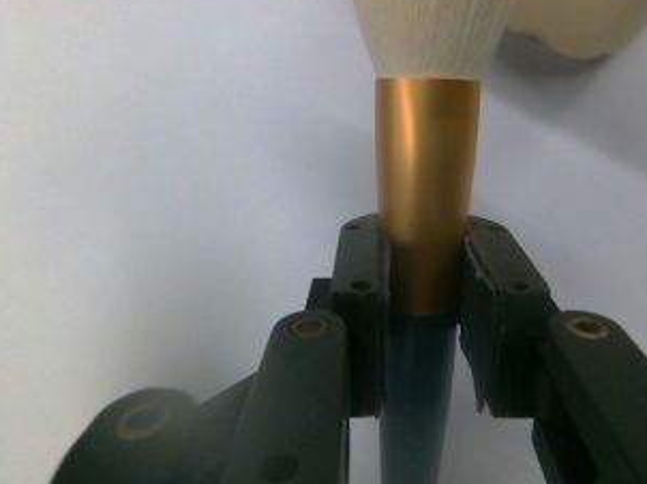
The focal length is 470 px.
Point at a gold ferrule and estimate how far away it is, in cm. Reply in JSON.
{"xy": [427, 108], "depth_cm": 7.4}
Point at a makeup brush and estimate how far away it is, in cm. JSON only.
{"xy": [431, 11], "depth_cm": 7.0}
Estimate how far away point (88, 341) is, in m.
0.173
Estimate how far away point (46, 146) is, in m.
0.190
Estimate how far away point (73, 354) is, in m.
0.172
